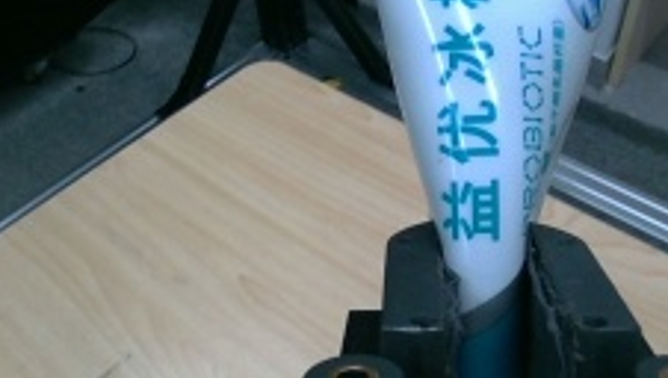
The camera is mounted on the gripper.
Camera-to-point at <54, 155> range in millimeters? roughly 1493 millimeters
Let me know the depth of the point at <456, 122>. I need it in millimeters. roughly 86 millimeters
If you measured from the camera, would the point at <571, 33> or the point at <589, 87> be closer? the point at <571, 33>
how far the point at <28, 143> from the point at <589, 87>
I need it in millimeters. roughly 1256 millimeters
